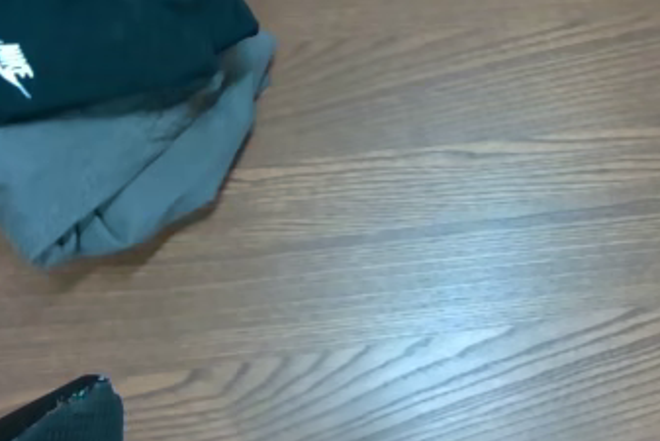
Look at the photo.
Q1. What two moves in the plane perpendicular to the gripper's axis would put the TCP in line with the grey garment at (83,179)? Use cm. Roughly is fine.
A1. left: 24 cm / down: 11 cm

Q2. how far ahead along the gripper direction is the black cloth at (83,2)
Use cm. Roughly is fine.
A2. 38 cm

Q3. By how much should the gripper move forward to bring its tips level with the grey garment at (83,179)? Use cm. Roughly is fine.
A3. 32 cm

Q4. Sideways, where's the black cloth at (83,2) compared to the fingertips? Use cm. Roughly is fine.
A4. left: 24 cm

